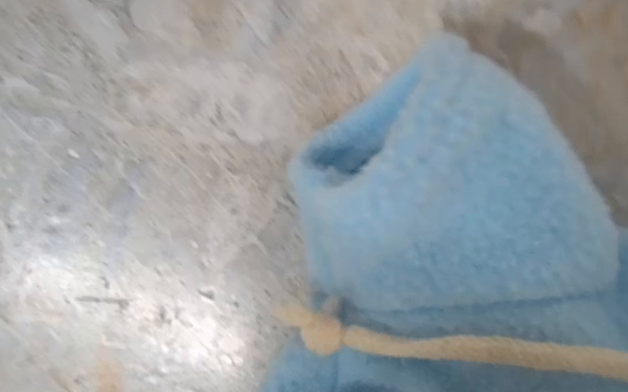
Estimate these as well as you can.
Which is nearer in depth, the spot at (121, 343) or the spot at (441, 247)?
The spot at (441, 247)
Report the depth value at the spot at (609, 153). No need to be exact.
Approx. 4 inches
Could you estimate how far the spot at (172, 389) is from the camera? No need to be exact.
Approx. 5 inches
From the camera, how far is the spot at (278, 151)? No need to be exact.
Approx. 4 inches
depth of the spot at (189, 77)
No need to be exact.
Approx. 4 inches
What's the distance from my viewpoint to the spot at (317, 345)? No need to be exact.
Approx. 4 inches
